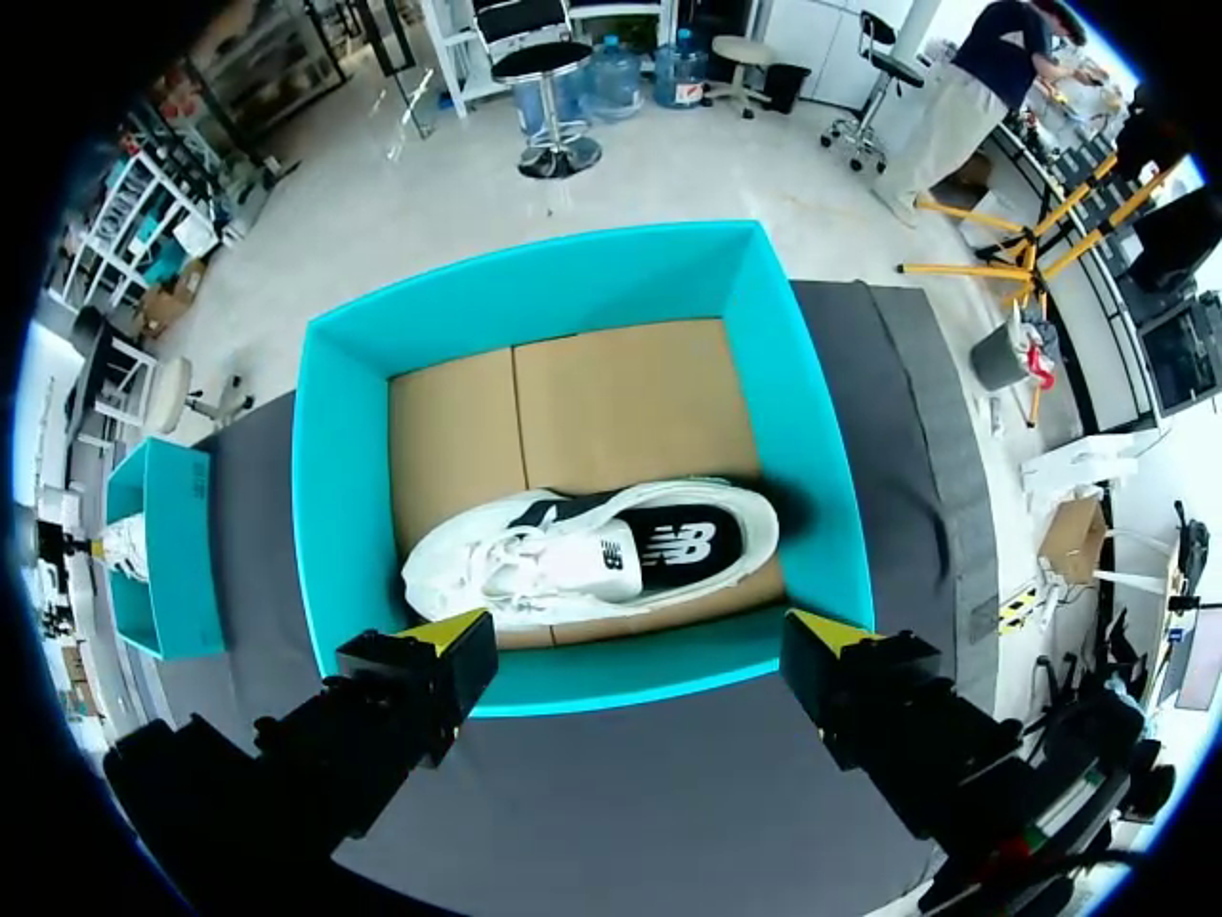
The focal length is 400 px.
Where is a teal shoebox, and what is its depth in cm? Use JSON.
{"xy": [642, 276], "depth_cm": 29.5}
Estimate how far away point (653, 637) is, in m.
0.315
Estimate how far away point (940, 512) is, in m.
0.358
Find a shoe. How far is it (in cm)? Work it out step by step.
Pixel: (537, 558)
Opposite edges: (585, 497), (596, 618)
Span in the image = sqrt((596 - 585)^2 + (618 - 497)^2) = 121 px
Real span ≈ 8.2 cm
Distance = focal length * real span / span in the image = 400 * 8.2 / 121 = 27.1 cm
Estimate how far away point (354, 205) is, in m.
1.353
